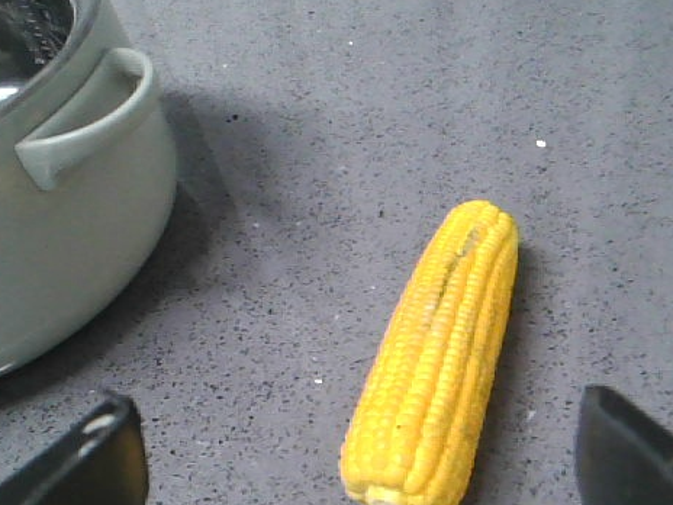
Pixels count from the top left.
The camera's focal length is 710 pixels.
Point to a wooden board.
I can't find the wooden board in this picture.

Do you have the corn in sight? Return a boolean.
true

